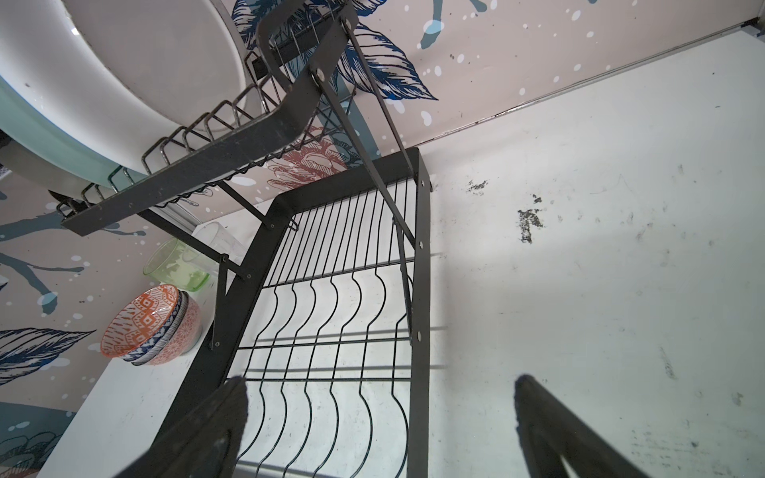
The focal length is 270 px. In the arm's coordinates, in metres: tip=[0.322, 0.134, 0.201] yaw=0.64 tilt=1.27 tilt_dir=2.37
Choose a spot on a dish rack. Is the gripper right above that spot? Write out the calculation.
Dish rack: at (320, 327)
Going straight down, the gripper lands at: (483, 454)
Gap right in the image ~ -0.167 m
Gap up in the image ~ 0.128 m
Image right, in the arm's axes = (cos(yaw), sin(yaw)) = (cos(0.64), sin(0.64)) = (0.802, 0.597)
Image up, in the arm's axes = (-sin(yaw), cos(yaw)) = (-0.597, 0.802)
Move = gap right * image right + gap up * image up = -0.167 * (0.802, 0.597) + 0.128 * (-0.597, 0.802) = (-0.210, 0.003) m
Target = tip + move = (0.322, 0.134) + (-0.210, 0.003) = (0.112, 0.137) m
Length of the move = sqrt((-0.210)**2 + 0.003**2) = 0.210 m
Lined up (within 0.02 m)? 0.210 >= 0.02, so no
